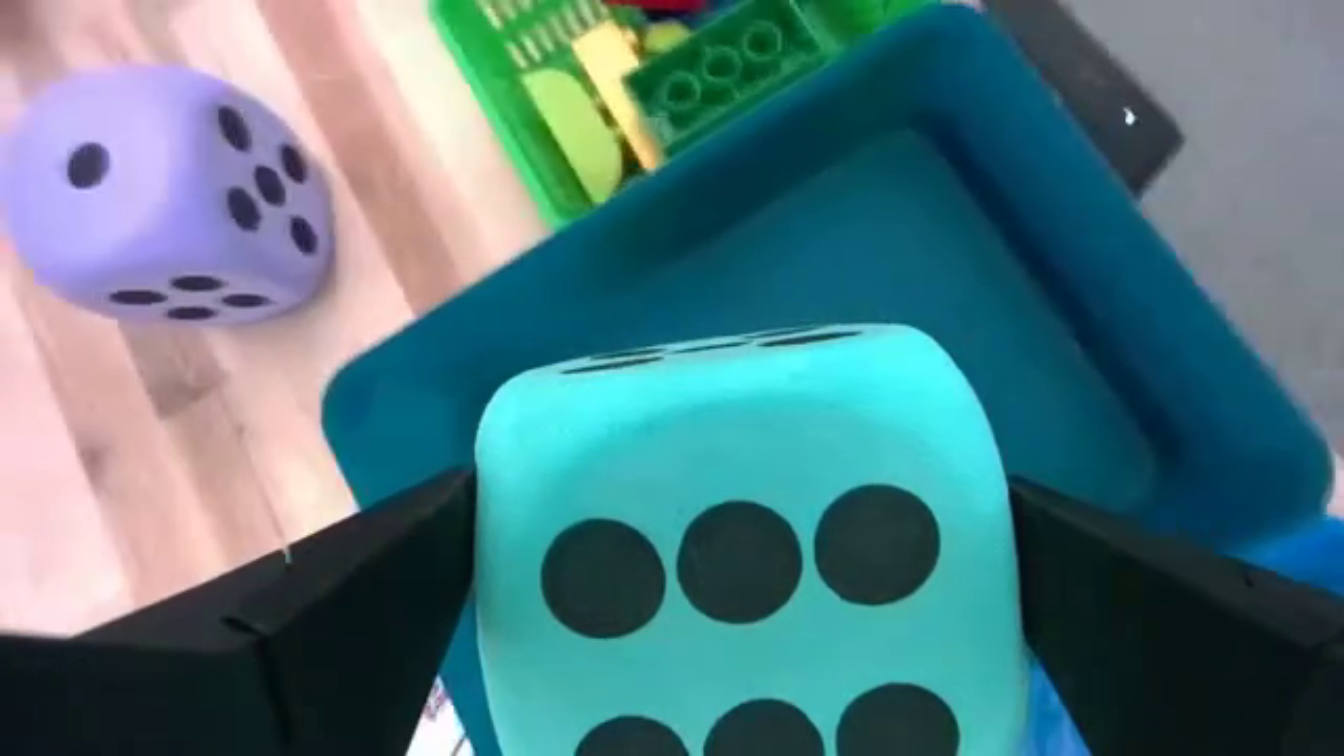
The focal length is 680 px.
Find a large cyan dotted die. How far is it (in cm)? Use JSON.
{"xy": [748, 555], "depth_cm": 9.0}
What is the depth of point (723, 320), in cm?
27.8
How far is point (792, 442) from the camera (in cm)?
9.0
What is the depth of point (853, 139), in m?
0.264
